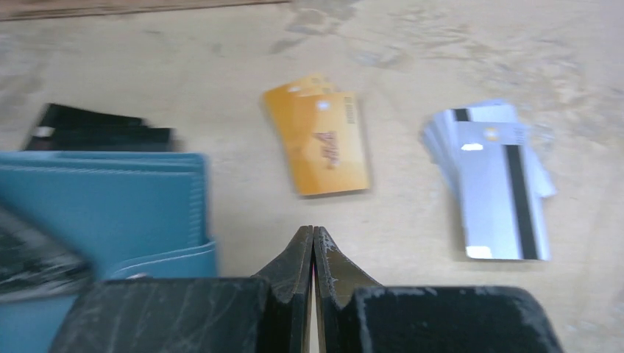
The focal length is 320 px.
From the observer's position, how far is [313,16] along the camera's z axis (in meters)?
0.309

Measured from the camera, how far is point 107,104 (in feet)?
0.948

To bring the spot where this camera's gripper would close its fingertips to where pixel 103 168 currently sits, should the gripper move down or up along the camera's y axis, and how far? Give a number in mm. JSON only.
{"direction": "up", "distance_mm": 31}

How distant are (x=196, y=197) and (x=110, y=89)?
0.228 metres

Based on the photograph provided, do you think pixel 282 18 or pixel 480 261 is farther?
pixel 282 18

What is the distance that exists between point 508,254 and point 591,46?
0.218m

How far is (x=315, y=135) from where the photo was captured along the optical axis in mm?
257

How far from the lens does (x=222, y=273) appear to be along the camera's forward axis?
0.788 ft

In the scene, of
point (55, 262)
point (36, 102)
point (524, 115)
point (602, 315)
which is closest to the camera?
point (55, 262)

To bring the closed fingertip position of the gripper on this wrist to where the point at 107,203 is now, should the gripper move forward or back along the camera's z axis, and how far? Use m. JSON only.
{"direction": "back", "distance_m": 0.023}

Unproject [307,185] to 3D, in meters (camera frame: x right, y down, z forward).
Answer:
(-0.008, 0.004, 0.245)

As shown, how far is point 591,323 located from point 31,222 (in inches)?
12.72

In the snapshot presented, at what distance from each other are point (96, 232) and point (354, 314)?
12.9 centimetres

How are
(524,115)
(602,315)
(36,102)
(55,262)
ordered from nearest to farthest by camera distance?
(55,262) → (602,315) → (524,115) → (36,102)

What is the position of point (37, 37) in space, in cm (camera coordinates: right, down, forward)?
(-28.0, -14.3, 31.6)

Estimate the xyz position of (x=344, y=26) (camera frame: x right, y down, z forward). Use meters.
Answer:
(0.025, -0.148, 0.303)

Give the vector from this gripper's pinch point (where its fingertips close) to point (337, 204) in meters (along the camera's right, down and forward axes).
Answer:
(0.017, -0.008, 0.104)

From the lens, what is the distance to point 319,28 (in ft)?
0.997

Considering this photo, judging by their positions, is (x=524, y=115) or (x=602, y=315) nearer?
(x=602, y=315)

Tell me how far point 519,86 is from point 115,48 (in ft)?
1.239

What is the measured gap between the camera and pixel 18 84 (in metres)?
0.299

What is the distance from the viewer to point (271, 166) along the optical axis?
10.40 inches

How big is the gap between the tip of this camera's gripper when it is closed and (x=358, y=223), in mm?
104

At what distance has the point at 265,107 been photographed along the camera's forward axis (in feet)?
0.920

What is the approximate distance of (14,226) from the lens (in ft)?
0.363

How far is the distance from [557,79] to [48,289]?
0.370 metres
